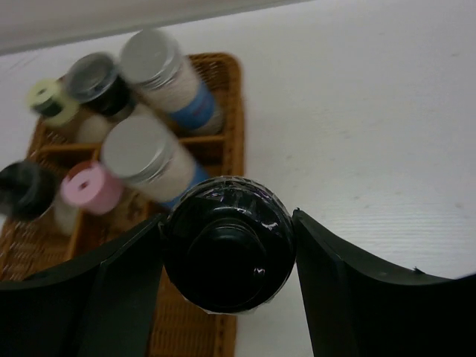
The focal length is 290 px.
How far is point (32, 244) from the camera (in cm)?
37.9
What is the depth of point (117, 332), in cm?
8.8
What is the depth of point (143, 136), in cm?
24.0
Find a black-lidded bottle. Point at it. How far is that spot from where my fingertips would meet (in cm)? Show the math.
Where the fingertips would meet: at (229, 219), depth ≈ 14.9 cm
Black-lidded bottle: at (227, 256), depth ≈ 11.0 cm
Ahead = object depth − fingertip depth = 11.0 − 14.9 = -3.9 cm
Right of the fingertips ≈ 0.0 cm
Down from the fingertips ≈ 0.9 cm
Distance = √(ahead² + right² + down²) = √((-3.9)² + 0.0² + 0.9²) = 4.0 cm
